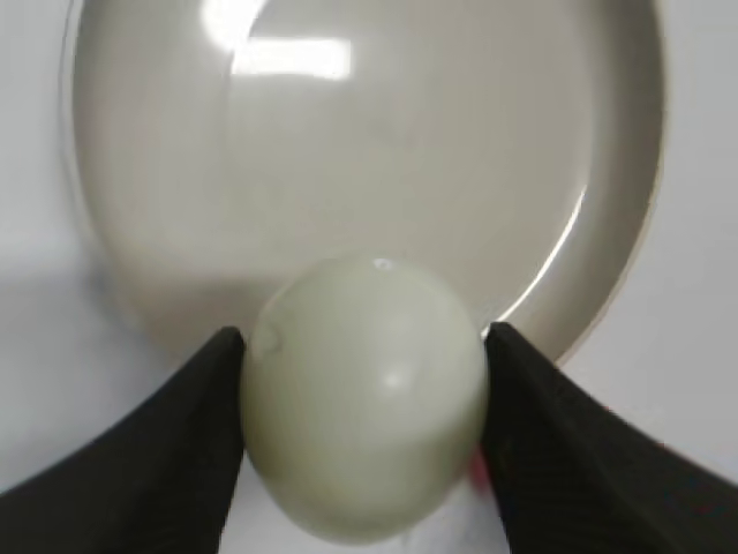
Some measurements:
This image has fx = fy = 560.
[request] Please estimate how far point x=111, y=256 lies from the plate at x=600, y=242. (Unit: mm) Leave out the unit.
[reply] 172
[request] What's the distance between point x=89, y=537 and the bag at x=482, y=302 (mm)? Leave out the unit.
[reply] Bag not found.
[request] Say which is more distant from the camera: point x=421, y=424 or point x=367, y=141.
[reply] point x=367, y=141
